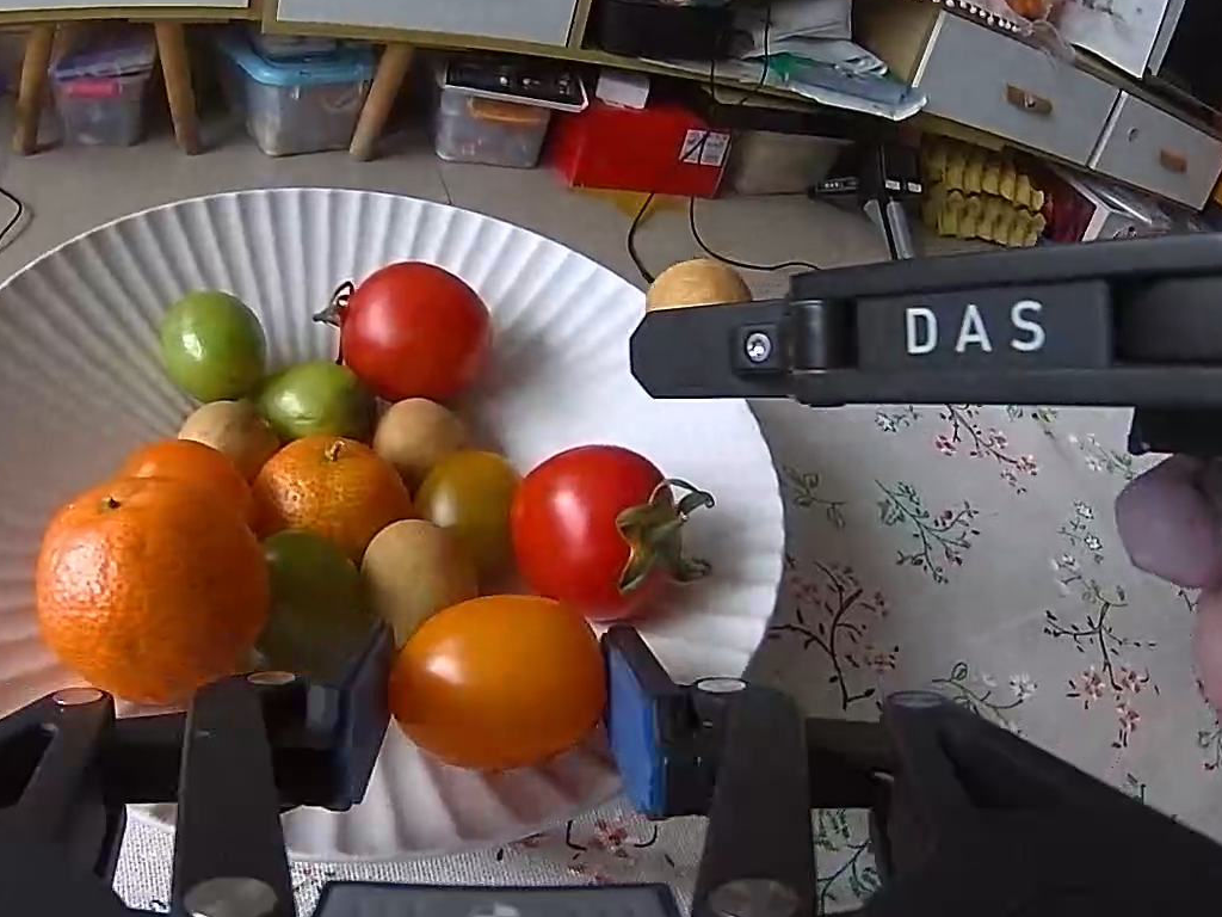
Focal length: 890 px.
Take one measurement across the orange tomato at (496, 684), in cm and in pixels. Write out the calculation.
Physical span ≈ 2.8 cm
Endpoints: (487, 597), (506, 768)
Span in pixels = √((506 − 487)² + (768 − 597)²) = 172 px
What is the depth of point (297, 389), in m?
0.218
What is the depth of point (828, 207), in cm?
129.0
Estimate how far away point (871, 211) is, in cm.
124.4
